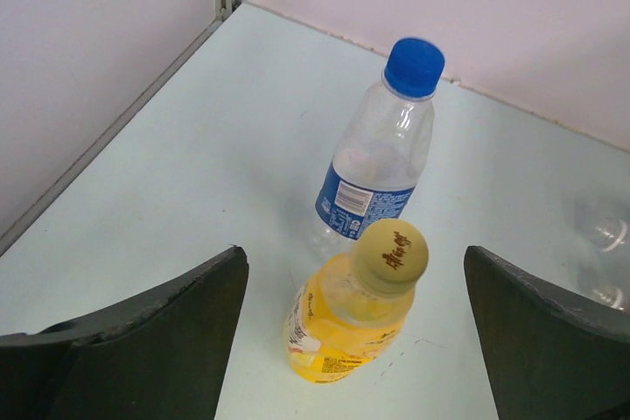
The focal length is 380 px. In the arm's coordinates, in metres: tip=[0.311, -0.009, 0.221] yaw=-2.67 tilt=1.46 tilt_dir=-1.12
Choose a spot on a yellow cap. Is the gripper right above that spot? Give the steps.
Yellow cap: pixel (390, 248)
Going straight down, the gripper lands at: (346, 267)
Error right in the image ≈ 0.014 m
Error up in the image ≈ 0.002 m
Image right, in the arm's axes = (cos(yaw), sin(yaw)) = (cos(-2.67), sin(-2.67)) = (-0.891, -0.454)
Image up, in the arm's axes = (-sin(yaw), cos(yaw)) = (0.454, -0.891)
Move = error right × image right + error up × image up = 0.014 × (-0.891, -0.454) + 0.002 × (0.454, -0.891) = (-0.012, -0.008) m
Target = tip + move = (0.311, -0.009) + (-0.012, -0.008) = (0.299, -0.017) m
Distance to move = √((-0.012)² + (-0.008)²) = 0.014 m
Lined up (within 0.02 m)? 0.014 < 0.02, so yes
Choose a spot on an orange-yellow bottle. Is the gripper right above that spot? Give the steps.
Orange-yellow bottle: pixel (354, 299)
Going straight down, the gripper lands at: (346, 267)
Error right in the image ≈ 0.007 m
Error up in the image ≈ -0.008 m
Image right, in the arm's axes = (cos(yaw), sin(yaw)) = (cos(-2.67), sin(-2.67)) = (-0.891, -0.454)
Image up, in the arm's axes = (-sin(yaw), cos(yaw)) = (0.454, -0.891)
Move = error right × image right + error up × image up = 0.007 × (-0.891, -0.454) + (-0.008) × (0.454, -0.891) = (-0.010, 0.004) m
Target = tip + move = (0.311, -0.009) + (-0.010, 0.004) = (0.301, -0.005) m
Distance to move = √((-0.010)² + 0.004²) = 0.011 m
Lined up (within 0.02 m)? 0.011 < 0.02, so yes
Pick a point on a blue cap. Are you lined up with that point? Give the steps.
Blue cap: pixel (414, 69)
Going straight down, the gripper lands at: (346, 267)
Error right in the image ≈ 0.028 m
Error up in the image ≈ 0.100 m
Image right, in the arm's axes = (cos(yaw), sin(yaw)) = (cos(-2.67), sin(-2.67)) = (-0.891, -0.454)
Image up, in the arm's axes = (-sin(yaw), cos(yaw)) = (0.454, -0.891)
Move = error right × image right + error up × image up = 0.028 × (-0.891, -0.454) + 0.100 × (0.454, -0.891) = (0.020, -0.102) m
Target = tip + move = (0.311, -0.009) + (0.020, -0.102) = (0.331, -0.111) m
Distance to move = √(0.020² + (-0.102)²) = 0.104 m
Lined up (within 0.02 m)? 0.104 ≥ 0.02, so no
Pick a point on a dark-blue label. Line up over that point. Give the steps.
Dark-blue label: pixel (352, 206)
Going straight down, the gripper lands at: (346, 267)
Error right in the image ≈ 0.019 m
Error up in the image ≈ 0.090 m
Image right, in the arm's axes = (cos(yaw), sin(yaw)) = (cos(-2.67), sin(-2.67)) = (-0.891, -0.454)
Image up, in the arm's axes = (-sin(yaw), cos(yaw)) = (0.454, -0.891)
Move = error right × image right + error up × image up = 0.019 × (-0.891, -0.454) + 0.090 × (0.454, -0.891) = (0.024, -0.089) m
Target = tip + move = (0.311, -0.009) + (0.024, -0.089) = (0.335, -0.098) m
Distance to move = √(0.024² + (-0.089)²) = 0.092 m
Lined up before the move (within 0.02 m)? 0.092 ≥ 0.02, so no
